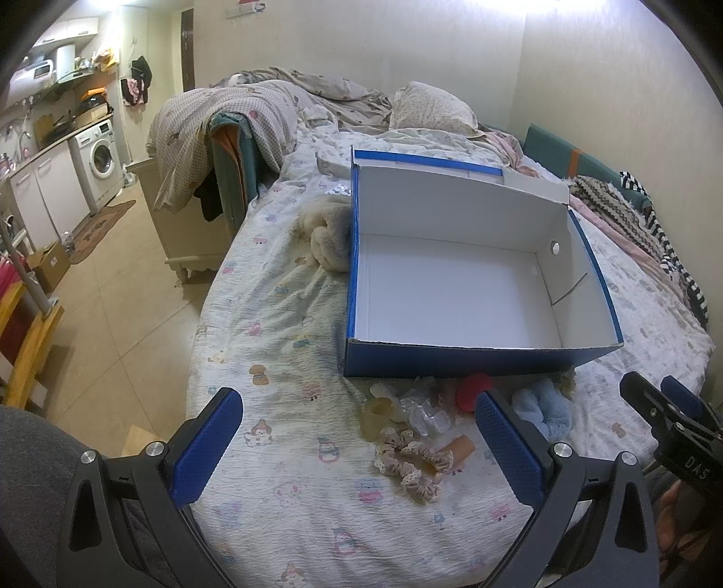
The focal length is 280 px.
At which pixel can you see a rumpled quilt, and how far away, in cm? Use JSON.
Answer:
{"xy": [265, 105], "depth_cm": 48.0}

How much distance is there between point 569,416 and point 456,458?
0.468 feet

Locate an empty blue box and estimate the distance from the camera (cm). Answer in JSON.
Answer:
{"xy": [475, 358], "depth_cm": 23.2}

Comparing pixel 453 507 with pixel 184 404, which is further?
pixel 184 404

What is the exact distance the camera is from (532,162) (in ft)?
3.70

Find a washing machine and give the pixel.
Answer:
(102, 158)

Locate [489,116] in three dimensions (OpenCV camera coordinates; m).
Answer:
(0.881, -1.298, 1.400)

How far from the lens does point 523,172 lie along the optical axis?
93.8cm

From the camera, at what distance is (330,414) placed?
26.6cm

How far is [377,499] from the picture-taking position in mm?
206

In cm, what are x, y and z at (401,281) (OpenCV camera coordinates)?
(5.8, -3.7, 37.4)

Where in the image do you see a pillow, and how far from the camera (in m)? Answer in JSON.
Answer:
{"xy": [429, 109], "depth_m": 0.982}

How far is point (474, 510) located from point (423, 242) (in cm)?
36.2

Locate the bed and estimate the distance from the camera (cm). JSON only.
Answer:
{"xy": [280, 317], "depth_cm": 34.7}

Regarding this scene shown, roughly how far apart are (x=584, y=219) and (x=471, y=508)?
3.176 ft

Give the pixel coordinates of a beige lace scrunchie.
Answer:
[414,459]

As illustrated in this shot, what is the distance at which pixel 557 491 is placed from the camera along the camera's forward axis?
1.81 inches

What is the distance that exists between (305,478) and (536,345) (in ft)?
1.12

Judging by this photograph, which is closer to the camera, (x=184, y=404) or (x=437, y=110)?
(x=184, y=404)

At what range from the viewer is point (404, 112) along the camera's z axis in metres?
1.01

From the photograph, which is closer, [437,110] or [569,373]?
[569,373]

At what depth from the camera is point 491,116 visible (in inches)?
55.18

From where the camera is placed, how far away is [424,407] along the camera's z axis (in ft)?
0.86
